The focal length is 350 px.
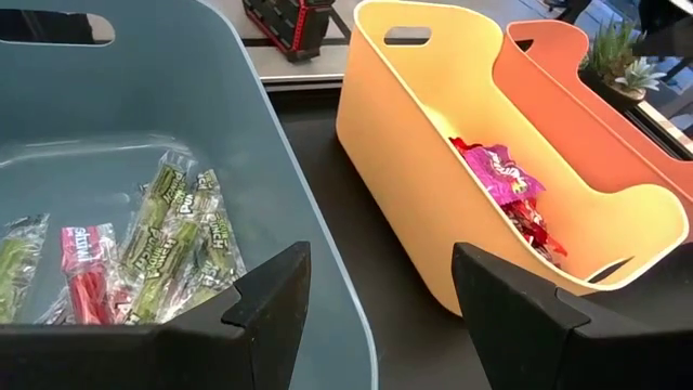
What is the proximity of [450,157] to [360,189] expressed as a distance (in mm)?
123

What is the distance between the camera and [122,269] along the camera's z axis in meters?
0.204

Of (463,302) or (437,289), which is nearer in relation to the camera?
(463,302)

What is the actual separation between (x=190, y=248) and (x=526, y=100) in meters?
0.360

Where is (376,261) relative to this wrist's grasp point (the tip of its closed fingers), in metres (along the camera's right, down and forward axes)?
(0.012, 0.034, 0.184)

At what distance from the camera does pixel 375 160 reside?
0.993 feet

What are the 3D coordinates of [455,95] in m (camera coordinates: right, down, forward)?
(0.124, -0.121, 0.412)

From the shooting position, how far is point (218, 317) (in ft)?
0.198

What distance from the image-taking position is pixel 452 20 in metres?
0.357

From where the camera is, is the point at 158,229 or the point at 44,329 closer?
the point at 44,329

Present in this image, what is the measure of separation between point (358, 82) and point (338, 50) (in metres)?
1.851

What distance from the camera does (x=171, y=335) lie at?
0.125ft

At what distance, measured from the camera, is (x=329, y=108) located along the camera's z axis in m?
0.384

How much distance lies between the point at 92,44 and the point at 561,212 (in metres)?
0.403

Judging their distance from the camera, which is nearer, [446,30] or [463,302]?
[463,302]

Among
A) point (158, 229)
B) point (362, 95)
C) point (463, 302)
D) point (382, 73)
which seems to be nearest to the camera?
point (463, 302)

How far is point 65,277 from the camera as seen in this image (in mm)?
206

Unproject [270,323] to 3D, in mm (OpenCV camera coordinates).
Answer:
(-16, 25, 69)

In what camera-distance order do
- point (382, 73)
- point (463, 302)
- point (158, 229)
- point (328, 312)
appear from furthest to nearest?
1. point (382, 73)
2. point (158, 229)
3. point (328, 312)
4. point (463, 302)

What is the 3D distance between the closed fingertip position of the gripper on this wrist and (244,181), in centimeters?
13.8

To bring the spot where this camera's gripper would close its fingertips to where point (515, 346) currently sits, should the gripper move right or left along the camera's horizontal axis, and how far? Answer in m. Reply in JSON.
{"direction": "right", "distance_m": 0.024}

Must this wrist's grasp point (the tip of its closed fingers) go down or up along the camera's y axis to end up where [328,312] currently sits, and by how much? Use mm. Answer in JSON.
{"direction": "down", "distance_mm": 28}

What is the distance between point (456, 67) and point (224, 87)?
277mm

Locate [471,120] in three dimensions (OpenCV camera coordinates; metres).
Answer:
(0.141, -0.090, 0.405)

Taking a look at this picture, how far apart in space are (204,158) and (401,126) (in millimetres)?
152

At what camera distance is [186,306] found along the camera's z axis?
209 millimetres

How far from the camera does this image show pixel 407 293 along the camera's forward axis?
28.6 centimetres
